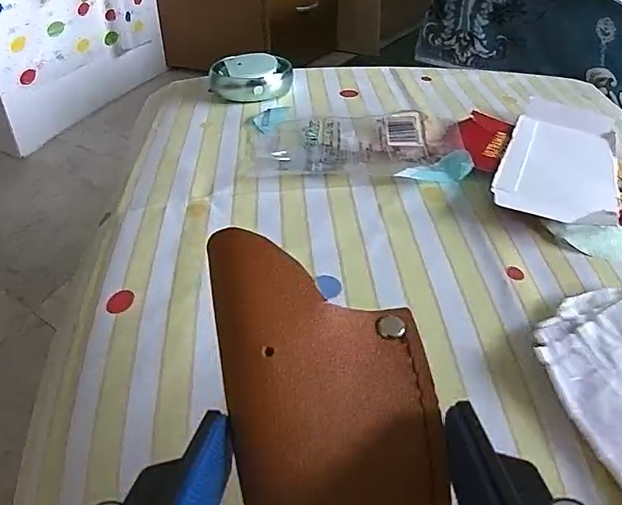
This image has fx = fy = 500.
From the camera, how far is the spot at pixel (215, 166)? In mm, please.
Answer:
312 millimeters
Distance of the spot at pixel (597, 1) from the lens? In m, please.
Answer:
0.469 meters
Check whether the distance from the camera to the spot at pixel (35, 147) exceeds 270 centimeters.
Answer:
no
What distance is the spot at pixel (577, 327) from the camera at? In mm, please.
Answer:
191 millimeters
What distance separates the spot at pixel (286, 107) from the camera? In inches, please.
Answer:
14.4 inches
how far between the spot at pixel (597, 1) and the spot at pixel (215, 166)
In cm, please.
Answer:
49.8 centimeters
